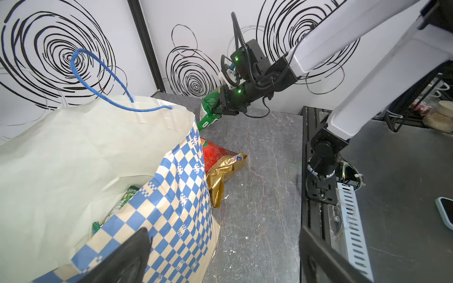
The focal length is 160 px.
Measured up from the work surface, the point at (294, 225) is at 0 millimetres.
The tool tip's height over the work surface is 293 millimetres.
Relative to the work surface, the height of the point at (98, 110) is 253 millimetres.
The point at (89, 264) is 267 millimetres above the work surface.
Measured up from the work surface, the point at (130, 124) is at 221 millimetres.
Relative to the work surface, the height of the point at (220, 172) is 63 millimetres.
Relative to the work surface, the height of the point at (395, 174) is 0 millimetres.
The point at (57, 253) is 59 millimetres above the work surface.
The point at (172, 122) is 232 millimetres above the work surface.
